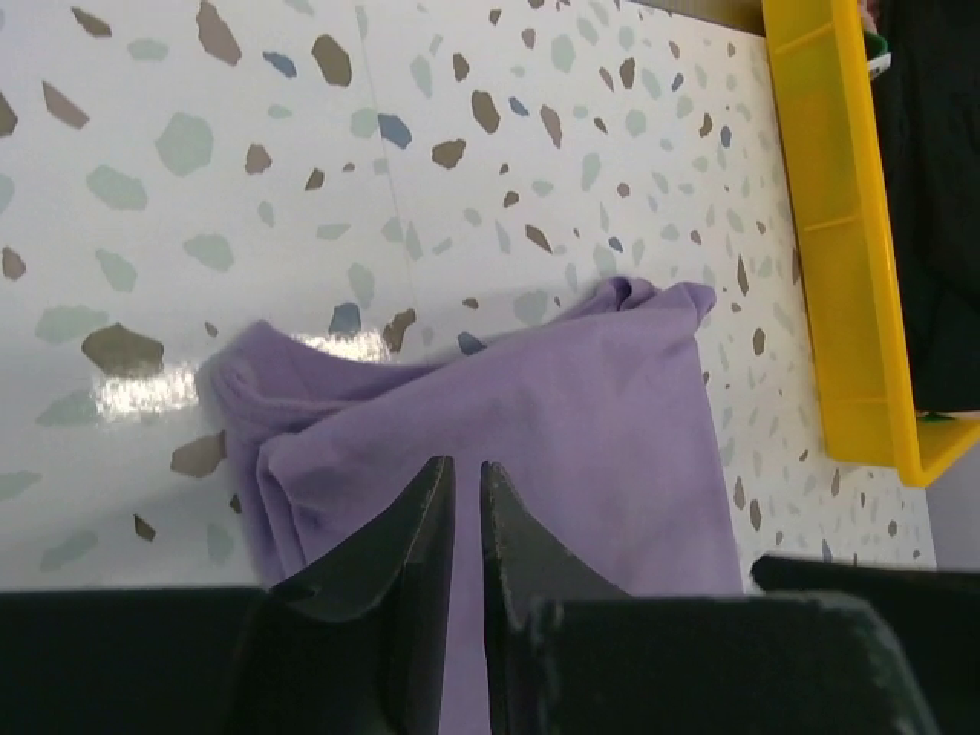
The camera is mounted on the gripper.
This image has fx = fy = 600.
The depth of the purple fabric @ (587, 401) is 26.5 cm.
Relative to my fingers, the yellow basket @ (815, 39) is on my right.
Along the gripper's pointing direction, the yellow basket lies ahead of the fingertips by 34.2 cm.
